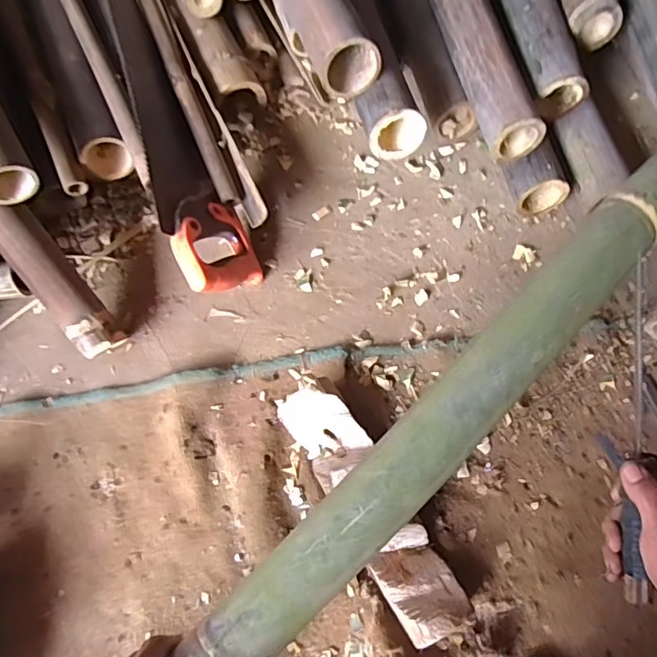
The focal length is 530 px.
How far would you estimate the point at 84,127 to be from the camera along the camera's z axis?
27.76 inches

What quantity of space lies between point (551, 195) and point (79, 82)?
1.987 ft

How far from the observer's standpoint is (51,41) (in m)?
0.754

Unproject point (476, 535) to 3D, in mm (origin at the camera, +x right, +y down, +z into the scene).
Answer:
(169, 236, 559)

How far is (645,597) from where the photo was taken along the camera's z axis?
402 millimetres

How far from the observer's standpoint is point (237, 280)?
2.191 feet

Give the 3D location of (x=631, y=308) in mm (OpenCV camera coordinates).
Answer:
(391, -25, 645)

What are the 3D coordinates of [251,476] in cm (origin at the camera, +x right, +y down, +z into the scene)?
(-8.6, 17.3, 60.4)

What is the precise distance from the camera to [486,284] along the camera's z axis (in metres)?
0.687

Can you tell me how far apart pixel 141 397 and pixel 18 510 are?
183mm

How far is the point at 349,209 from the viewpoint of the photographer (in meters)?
0.755

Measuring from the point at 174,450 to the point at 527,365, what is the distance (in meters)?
0.414

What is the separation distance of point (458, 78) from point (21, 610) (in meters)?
0.812

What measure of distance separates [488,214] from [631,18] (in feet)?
0.963

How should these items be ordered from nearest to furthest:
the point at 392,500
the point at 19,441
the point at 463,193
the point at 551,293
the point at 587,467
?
the point at 392,500 < the point at 551,293 < the point at 587,467 < the point at 19,441 < the point at 463,193

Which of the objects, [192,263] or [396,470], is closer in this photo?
[396,470]

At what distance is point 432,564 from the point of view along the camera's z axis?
0.532 metres

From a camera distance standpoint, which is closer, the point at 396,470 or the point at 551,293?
the point at 396,470

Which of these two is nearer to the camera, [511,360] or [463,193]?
[511,360]

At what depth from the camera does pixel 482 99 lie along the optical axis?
0.649 meters

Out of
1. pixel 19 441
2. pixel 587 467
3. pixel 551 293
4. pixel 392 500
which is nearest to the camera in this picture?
pixel 392 500

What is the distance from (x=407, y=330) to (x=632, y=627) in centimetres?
42.8

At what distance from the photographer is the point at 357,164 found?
0.780 metres
